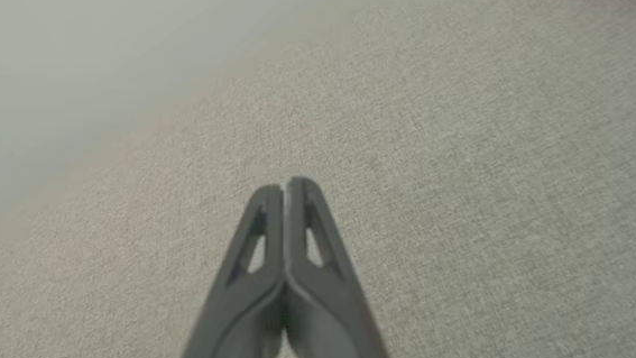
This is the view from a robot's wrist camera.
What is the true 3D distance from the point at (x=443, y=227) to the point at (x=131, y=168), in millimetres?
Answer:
About 284 mm
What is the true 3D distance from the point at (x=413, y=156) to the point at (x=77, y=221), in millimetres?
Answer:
About 275 mm
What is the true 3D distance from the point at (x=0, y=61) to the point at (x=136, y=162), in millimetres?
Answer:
About 488 mm
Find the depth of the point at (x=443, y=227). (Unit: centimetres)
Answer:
About 22.4 cm
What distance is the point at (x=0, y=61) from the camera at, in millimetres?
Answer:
About 768 mm
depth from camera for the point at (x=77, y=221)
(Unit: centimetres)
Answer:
About 40.9 cm
